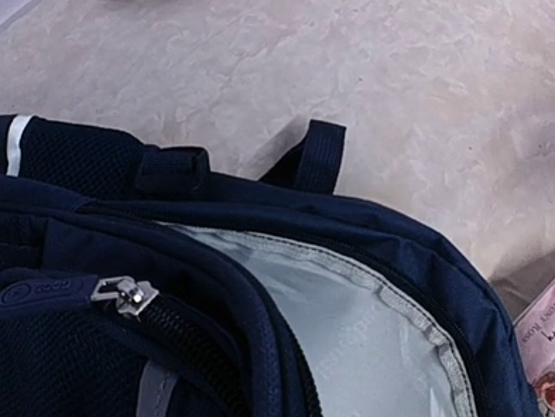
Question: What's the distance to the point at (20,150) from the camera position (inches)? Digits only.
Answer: 9.2

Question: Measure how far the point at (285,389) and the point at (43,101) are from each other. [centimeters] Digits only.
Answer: 35.8

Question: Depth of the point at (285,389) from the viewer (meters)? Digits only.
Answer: 0.092

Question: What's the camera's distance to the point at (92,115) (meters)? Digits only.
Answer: 0.360

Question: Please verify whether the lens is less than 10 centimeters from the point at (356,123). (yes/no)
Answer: no

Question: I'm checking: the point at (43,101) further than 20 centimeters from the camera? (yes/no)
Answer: yes

